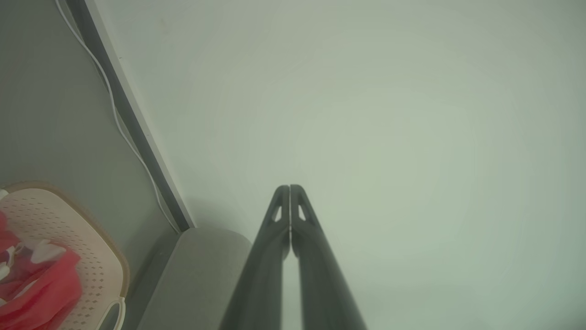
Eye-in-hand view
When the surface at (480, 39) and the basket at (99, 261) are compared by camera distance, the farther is the surface at (480, 39).
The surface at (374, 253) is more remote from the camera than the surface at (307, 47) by 16in.
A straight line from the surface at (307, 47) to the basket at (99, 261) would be 25in long.
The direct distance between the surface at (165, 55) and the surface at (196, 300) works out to 25in.
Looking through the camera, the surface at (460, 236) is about 34in away.
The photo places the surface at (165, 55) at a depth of 22in.
